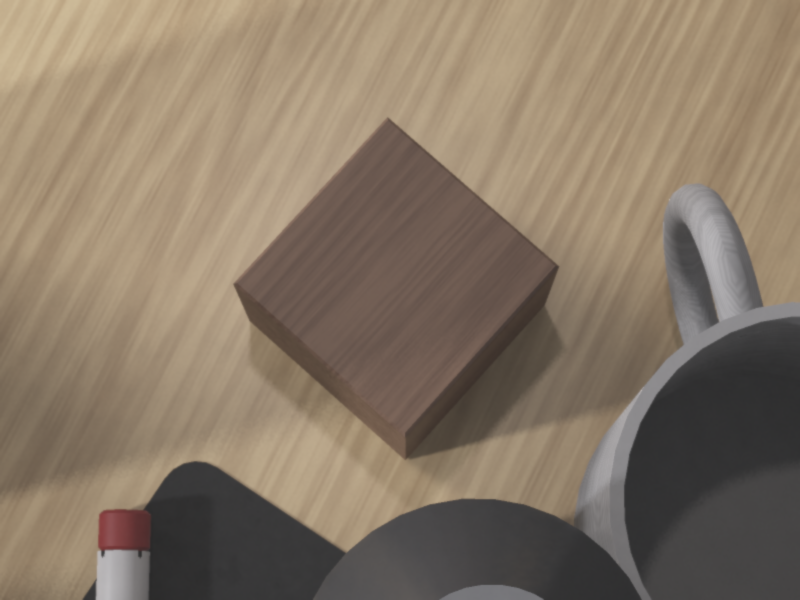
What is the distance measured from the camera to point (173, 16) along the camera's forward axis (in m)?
0.55

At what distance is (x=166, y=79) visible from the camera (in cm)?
55.1

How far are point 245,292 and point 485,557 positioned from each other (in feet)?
0.48

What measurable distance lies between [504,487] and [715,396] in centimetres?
5.8

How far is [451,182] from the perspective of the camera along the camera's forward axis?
492 millimetres

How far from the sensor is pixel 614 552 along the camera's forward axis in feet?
1.44

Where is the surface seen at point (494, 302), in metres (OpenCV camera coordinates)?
(0.022, 0.001, 0.487)

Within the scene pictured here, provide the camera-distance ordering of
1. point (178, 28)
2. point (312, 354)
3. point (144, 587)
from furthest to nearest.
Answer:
1. point (178, 28)
2. point (144, 587)
3. point (312, 354)

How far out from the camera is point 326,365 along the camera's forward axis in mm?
485

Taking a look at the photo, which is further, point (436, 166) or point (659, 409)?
point (659, 409)

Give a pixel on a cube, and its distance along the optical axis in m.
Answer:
[396,287], 0.487 m

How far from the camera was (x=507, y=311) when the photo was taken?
0.49 metres

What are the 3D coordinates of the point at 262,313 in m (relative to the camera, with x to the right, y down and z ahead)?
(-0.032, 0.003, 0.494)

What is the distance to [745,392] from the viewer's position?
20.97 inches

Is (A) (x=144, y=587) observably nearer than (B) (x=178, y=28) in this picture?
Yes

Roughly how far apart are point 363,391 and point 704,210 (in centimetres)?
8.7

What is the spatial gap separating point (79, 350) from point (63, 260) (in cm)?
2.4

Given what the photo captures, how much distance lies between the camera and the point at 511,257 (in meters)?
0.49
